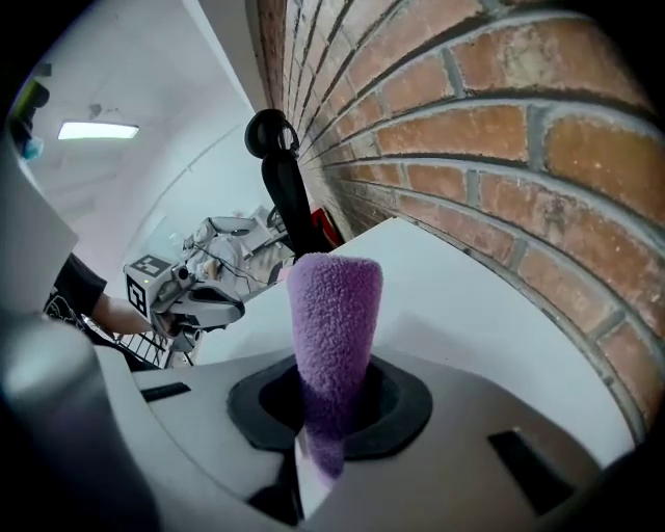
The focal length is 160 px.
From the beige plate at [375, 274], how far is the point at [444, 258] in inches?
Not found.
What's the camera's distance to the point at [335, 193] in inches?
31.3
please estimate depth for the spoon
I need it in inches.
Not in frame.
